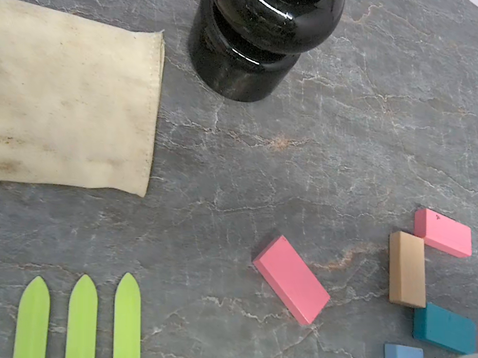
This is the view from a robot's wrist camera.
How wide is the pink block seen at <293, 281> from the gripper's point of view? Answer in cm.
about 3.1 centimetres
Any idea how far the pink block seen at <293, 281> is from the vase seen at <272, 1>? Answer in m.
about 0.185 metres
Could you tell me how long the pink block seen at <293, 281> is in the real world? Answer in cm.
about 6.1 centimetres
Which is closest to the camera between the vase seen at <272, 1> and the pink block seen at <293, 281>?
the vase
